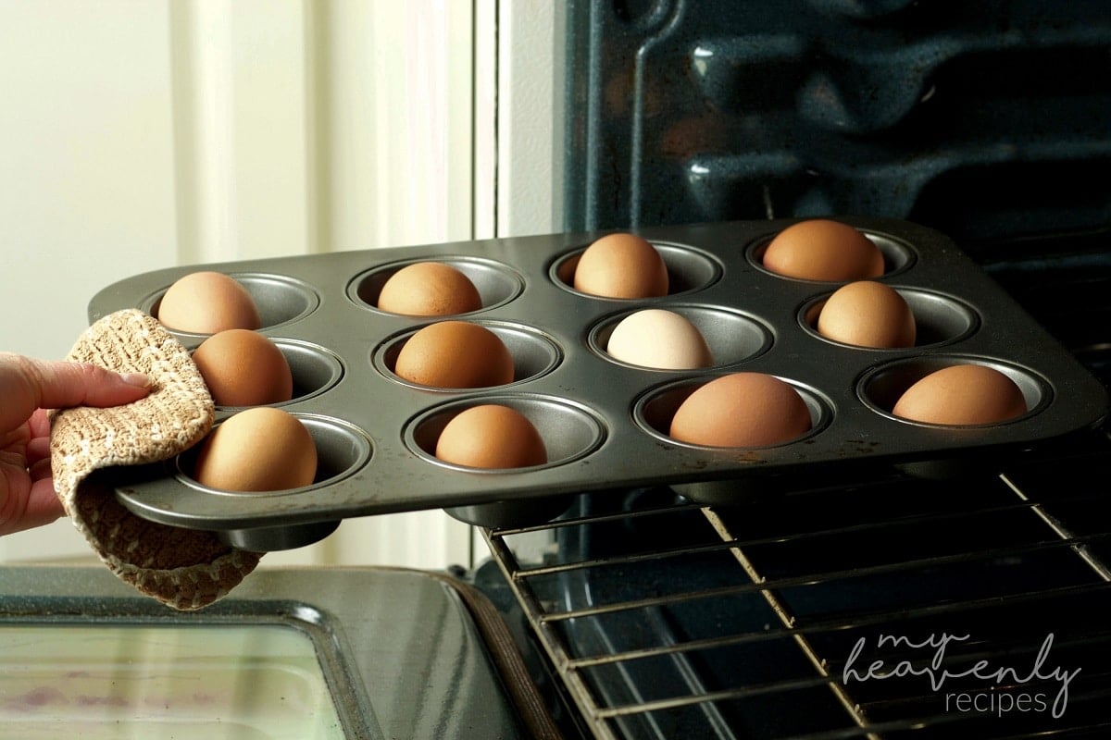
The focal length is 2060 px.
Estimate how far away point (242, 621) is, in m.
0.864
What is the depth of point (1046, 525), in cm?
101.2
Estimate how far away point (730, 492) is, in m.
0.760
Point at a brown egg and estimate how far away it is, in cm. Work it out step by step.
Pixel: (741, 413)
Edge pixels: (671, 419), (806, 407)
Apparent span = √((806 − 671)² + (419 − 407)²) = 136 px
Real span ≈ 5.1 cm
Depth = focal length × real span / apparent span = 2060 × 5.1 / 136 = 77.2 cm
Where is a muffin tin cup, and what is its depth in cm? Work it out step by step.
Pixel: (557, 441)
Edge pixels: (409, 449), (602, 441)
Apparent span = √((602 − 409)² + (449 − 441)²) = 193 px
Real span ≈ 7.4 cm
Depth = focal length × real span / apparent span = 2060 × 7.4 / 193 = 79.0 cm
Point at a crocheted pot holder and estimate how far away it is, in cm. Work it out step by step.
Pixel: (141, 444)
Edge pixels: (110, 315), (174, 608)
Apparent span = √((174 − 110)² + (608 − 315)²) = 300 px
Real span ≈ 10.8 cm
Depth = focal length × real span / apparent span = 2060 × 10.8 / 300 = 74.2 cm
